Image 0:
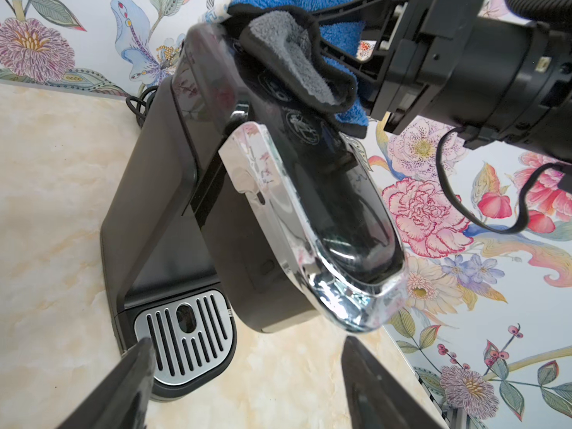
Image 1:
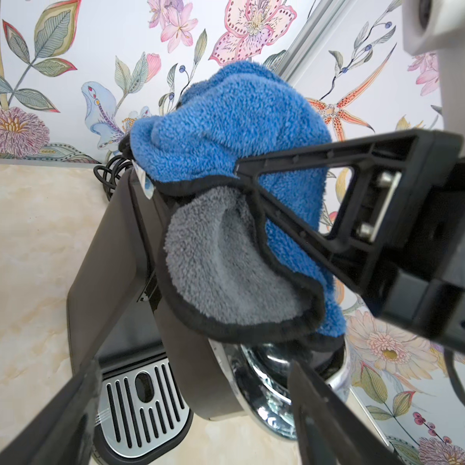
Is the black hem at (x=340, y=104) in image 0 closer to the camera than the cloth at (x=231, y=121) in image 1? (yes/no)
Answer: No.
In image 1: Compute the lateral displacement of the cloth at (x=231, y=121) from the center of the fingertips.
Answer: Right 17 millimetres.
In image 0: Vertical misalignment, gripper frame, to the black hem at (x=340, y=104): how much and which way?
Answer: Up 68 millimetres.
